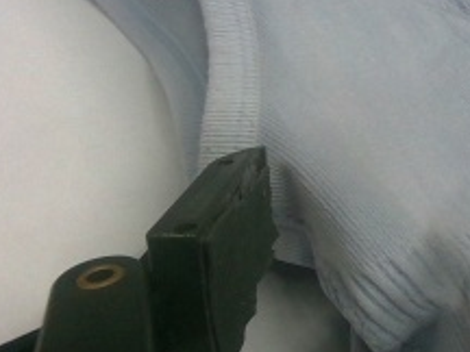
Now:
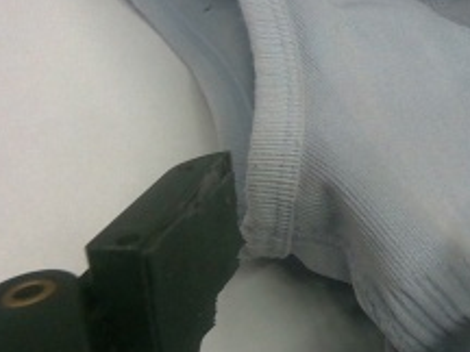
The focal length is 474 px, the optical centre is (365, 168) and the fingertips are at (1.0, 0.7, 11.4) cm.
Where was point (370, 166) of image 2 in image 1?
[331, 146]
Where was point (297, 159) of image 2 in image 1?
[251, 140]
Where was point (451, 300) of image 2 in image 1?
[414, 284]
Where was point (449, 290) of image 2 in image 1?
[412, 273]
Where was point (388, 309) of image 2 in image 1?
[350, 295]
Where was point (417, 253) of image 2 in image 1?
[379, 236]
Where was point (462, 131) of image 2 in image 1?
[430, 114]
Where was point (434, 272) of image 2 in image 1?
[396, 256]
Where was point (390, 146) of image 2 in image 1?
[353, 126]
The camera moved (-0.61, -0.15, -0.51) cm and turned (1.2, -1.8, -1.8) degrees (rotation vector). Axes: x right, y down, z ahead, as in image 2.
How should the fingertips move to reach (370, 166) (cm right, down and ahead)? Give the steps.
Match in image 1: (331, 146)
Lens distortion: small
Without the rotation = (331, 146) rotated by (-1.2, 1.8, 1.8) degrees = (347, 155)
Shift in x = 347 − 370 = -23 px
Pixels from centre = 347 − 365 = -18 px
Depth = (focal length × move right − pixels from centre × move ahead) / shift = (474 × (-0.61) − (-18) × (-0.51)) / (-23) = (-289.14 − 9.18) / (-23) = -298.32 / (-23) = 13.0 cm
Right of the camera = (x − centre x) × depth / focal length = (370 − 365) × 13.0 / 474 = 0.1 cm
Down from the camera = (y − centre y) × depth / focal length = (166 − 168) × 13.0 / 474 = -0.1 cm
From the fingertips = (right, down, depth) − fingertips = (0.1, -0.1, 13.0) − (1.0, 0.7, 11.4) = (-0.9, -0.8, 1.6) cm
Between the fingers? no
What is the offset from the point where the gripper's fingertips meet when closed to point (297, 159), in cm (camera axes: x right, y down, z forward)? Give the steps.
Match in image 1: (251, 140)
Lens distortion: small
Without the rotation = (251, 140) rotated by (-1.2, 1.8, 1.8) degrees = (268, 147)
Shift in x = 268 − 297 = -29 px
Pixels from centre = 268 − 365 = -97 px
Depth = (focal length × move right − pixels from centre × move ahead) / shift = (474 × (-0.61) − (-97) × (-0.51)) / (-29) = (-289.14 − 49.47) / (-29) = -338.61 / (-29) = 11.7 cm
Right of the camera = (x − centre x) × depth / focal length = (297 − 365) × 11.7 / 474 = -1.7 cm
Down from the camera = (y − centre y) × depth / focal length = (159 − 168) × 11.7 / 474 = -0.2 cm
From the fingertips = (right, down, depth) − fingertips = (-1.7, -0.2, 11.7) − (1.0, 0.7, 11.4) = (-2.7, -0.9, 0.3) cm
Between the fingers? maybe
